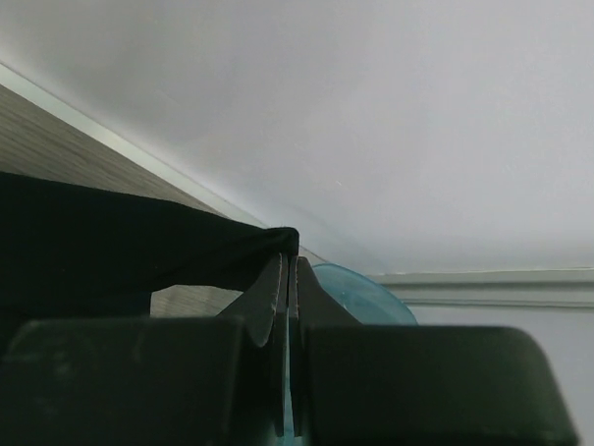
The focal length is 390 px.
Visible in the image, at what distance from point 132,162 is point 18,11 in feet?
0.337

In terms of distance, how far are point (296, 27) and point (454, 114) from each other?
8.9 centimetres

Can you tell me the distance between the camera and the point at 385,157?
0.236 meters

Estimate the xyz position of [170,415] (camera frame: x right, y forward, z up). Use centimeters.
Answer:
(-1.0, 3.0, -1.5)

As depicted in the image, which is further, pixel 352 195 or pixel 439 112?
pixel 352 195

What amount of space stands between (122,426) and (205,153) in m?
0.258

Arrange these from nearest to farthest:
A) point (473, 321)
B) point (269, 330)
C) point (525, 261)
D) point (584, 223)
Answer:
point (269, 330), point (584, 223), point (525, 261), point (473, 321)

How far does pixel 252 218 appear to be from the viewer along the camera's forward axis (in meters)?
0.343

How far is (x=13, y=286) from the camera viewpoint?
219 millimetres

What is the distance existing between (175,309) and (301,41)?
19.9 centimetres

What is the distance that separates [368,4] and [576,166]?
150mm

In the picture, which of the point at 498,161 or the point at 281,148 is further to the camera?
the point at 281,148

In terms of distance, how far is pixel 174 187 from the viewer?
28.5 cm

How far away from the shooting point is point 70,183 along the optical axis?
23.2cm

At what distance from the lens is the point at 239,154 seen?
0.266 m

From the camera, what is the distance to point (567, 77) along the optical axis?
159 millimetres

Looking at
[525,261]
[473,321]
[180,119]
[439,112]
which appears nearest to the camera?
[439,112]

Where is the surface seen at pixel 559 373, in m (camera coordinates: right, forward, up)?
(0.227, 0.331, -0.131)

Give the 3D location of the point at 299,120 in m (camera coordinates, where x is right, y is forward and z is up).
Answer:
(0.002, 0.218, 0.058)

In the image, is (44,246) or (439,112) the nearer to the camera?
(439,112)

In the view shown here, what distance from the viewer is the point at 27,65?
0.694 feet

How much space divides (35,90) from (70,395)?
0.253m

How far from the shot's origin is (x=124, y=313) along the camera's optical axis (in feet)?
0.813
